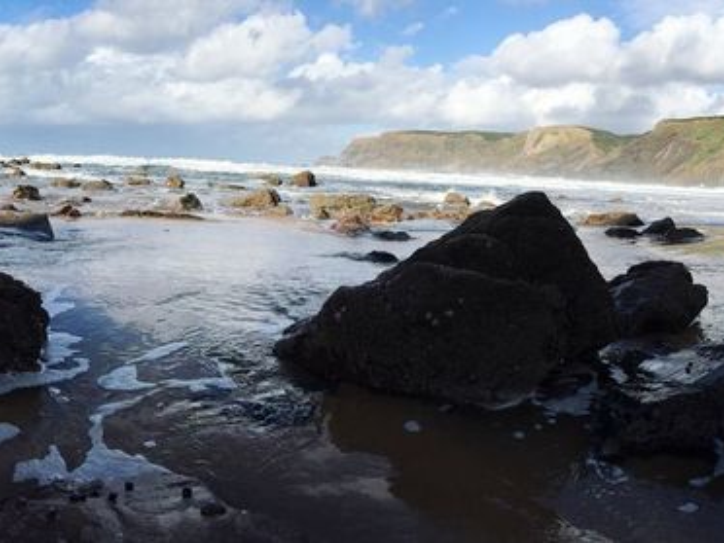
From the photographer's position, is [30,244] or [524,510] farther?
[30,244]

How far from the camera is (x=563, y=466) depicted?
726cm

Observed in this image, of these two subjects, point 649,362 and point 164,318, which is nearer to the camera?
point 649,362

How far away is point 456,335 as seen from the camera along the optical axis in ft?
28.8

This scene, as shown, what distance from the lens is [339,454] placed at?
7.57m

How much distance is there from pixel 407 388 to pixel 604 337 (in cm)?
267

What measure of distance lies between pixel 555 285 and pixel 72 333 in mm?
5587

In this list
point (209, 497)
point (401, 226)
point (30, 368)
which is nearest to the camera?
point (209, 497)

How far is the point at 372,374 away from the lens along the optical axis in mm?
9049

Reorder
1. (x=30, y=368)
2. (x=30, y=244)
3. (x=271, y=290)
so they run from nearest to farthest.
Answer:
(x=30, y=368), (x=271, y=290), (x=30, y=244)

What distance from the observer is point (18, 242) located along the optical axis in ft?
68.7

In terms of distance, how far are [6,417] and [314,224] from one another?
2067cm

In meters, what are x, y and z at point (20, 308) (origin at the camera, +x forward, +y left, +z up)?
(10.06, 3.32, -0.37)

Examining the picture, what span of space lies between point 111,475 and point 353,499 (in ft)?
5.68

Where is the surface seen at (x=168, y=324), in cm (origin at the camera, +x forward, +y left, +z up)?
(1198, 229, -64)

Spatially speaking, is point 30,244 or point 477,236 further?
point 30,244

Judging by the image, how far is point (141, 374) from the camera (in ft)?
32.0

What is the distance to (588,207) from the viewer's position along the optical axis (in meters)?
47.0

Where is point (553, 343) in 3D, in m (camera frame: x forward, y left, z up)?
(9.03, -1.89, -0.71)

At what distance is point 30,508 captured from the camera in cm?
572

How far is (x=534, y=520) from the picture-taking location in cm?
631

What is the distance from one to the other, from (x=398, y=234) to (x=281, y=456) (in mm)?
17852

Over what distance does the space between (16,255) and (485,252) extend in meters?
11.3
